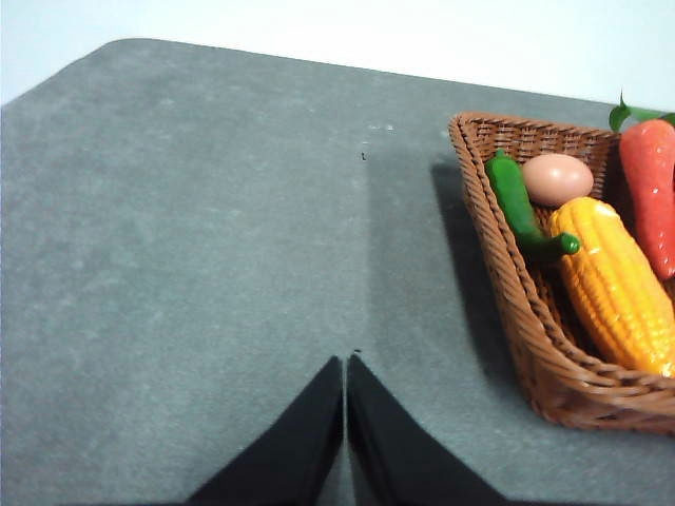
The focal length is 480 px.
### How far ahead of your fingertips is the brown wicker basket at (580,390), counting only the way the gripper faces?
6.1 centimetres.

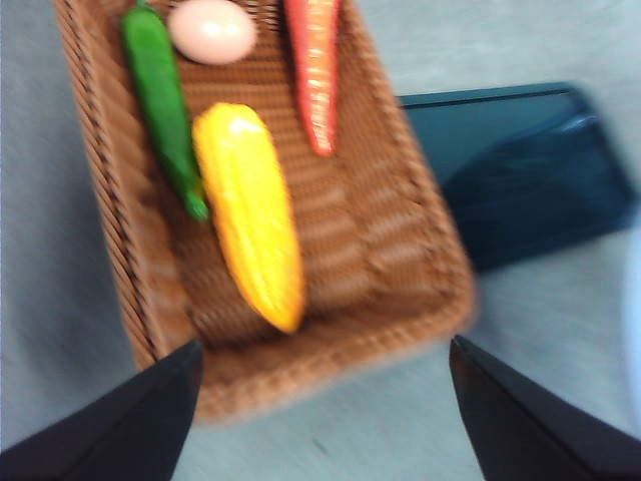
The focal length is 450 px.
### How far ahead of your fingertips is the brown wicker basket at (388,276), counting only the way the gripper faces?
18.5 centimetres.

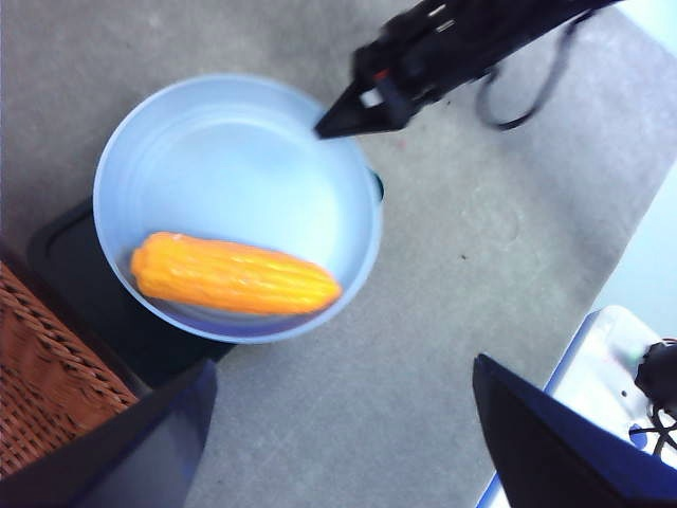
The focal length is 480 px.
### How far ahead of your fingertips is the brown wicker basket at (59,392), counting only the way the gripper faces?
15.5 centimetres.

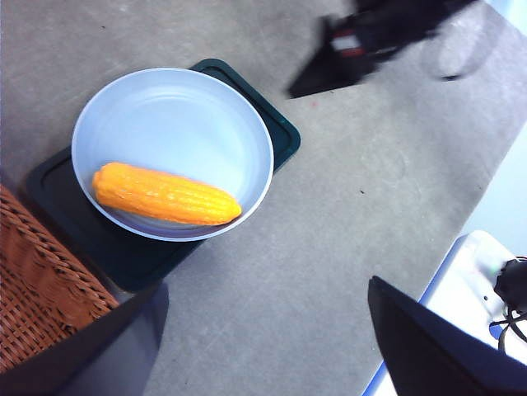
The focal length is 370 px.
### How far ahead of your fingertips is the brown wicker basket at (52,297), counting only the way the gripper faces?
16.4 centimetres.

